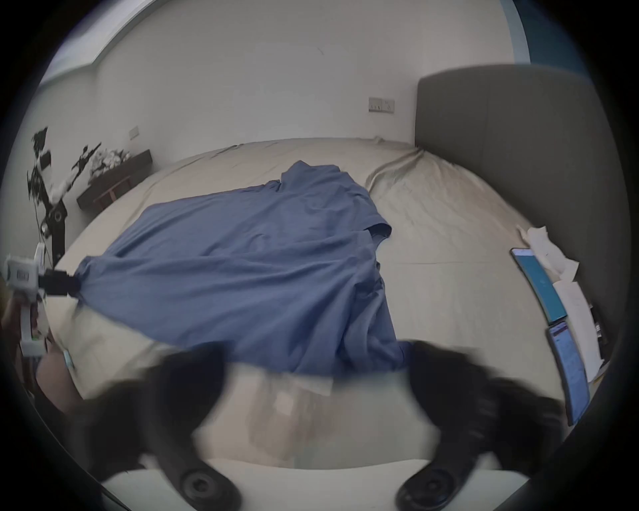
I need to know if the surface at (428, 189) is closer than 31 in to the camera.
yes
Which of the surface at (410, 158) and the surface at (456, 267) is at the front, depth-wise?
That's the surface at (456, 267).
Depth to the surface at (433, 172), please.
I'd say 21.0 in.
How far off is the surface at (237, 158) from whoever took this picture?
Its depth is about 30.8 in.
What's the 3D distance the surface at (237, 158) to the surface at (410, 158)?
Close to 31.0 in.
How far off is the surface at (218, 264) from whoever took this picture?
Depth: 9.0 in.
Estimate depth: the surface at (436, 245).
That's 9.9 in.
